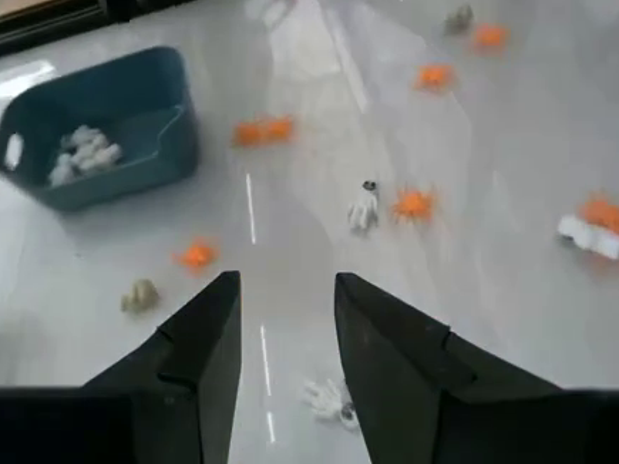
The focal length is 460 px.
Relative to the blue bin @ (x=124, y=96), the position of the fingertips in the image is lower.
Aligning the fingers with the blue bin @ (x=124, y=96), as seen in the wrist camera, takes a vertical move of 1.4 cm up.
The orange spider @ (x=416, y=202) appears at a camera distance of 29.5 cm.
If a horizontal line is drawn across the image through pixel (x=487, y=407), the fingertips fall above it.
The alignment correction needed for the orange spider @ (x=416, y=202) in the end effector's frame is 9.7 cm to the right and 4.0 cm down.
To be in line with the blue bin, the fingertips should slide 11.6 cm to the left.
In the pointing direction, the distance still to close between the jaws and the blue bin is 30.7 cm.
